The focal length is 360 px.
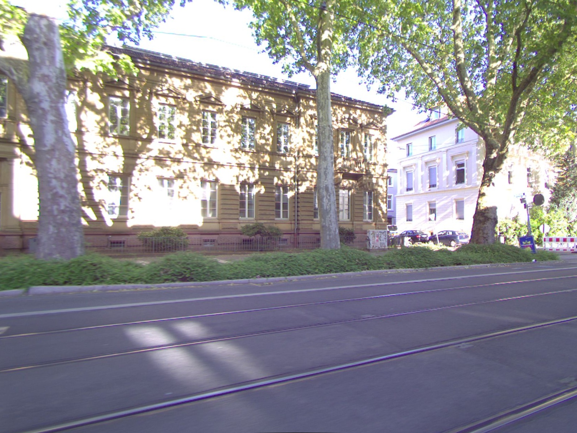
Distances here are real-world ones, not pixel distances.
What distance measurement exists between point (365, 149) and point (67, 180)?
71.4ft

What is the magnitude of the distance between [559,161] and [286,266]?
36646 mm

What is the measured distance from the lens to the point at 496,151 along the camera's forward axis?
54.6 ft

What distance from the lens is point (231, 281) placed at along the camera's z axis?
10157 mm

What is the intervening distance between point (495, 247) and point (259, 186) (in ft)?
45.9

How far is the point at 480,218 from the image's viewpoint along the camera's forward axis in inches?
685

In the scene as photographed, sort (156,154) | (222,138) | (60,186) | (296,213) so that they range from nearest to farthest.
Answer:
1. (60,186)
2. (156,154)
3. (222,138)
4. (296,213)

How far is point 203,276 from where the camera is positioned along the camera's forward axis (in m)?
9.99

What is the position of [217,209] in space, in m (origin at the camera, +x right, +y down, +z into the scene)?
(-4.39, -0.45, 22.25)

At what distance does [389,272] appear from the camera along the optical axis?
12.2 meters

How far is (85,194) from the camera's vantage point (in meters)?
18.9

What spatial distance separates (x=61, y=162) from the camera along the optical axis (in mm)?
9124

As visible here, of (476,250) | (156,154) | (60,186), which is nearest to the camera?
(60,186)

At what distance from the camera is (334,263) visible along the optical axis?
39.7ft

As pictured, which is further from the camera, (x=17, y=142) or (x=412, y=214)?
(x=412, y=214)

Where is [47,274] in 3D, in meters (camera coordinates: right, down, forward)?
(-5.67, 1.30, 8.55)

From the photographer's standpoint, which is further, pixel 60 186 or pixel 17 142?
pixel 17 142

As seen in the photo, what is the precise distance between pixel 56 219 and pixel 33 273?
139 cm

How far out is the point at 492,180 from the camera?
1743 centimetres

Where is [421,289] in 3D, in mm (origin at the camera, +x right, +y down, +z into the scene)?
(3191, 1685, 8395)

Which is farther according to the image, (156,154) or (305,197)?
(305,197)

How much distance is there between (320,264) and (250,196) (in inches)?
505

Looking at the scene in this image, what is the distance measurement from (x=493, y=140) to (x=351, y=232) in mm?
9655
